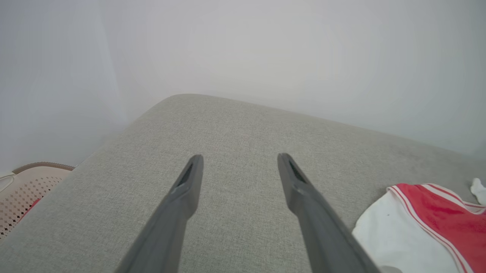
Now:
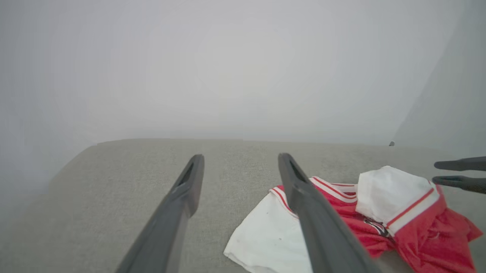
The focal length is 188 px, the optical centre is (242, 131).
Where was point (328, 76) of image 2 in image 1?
[413, 64]
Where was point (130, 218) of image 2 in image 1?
[211, 146]
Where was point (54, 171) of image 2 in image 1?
[137, 116]
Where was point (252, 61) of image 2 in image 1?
[332, 37]
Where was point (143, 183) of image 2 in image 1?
[220, 125]
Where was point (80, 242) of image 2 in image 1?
[173, 153]
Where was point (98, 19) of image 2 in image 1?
out of view
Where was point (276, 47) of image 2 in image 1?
[361, 25]
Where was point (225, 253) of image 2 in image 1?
hidden
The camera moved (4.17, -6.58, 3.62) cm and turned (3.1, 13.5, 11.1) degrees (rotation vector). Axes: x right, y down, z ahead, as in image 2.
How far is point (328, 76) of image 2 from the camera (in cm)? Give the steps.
In image 1: (413, 64)
Lens distortion: too large to triangulate
Depth ≈ 57.6 cm
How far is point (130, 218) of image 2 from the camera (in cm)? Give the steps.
In image 1: (211, 146)
Lens distortion: small
Without the rotation = (211, 146) rotated by (-3.1, -13.5, -11.1) degrees = (168, 168)
Disparity in y = 168 - 218 = -50 px
Pixels from centre = 168 - 131 = 37 px
Depth = (focal length · move down - pixels from centre · move ahead) / disparity = (188 · (-6.58) - 37 · 3.62) / (-50) = (-1237.04 - 133.94) / (-50) = -1370.98 / (-50) = 27.4 cm
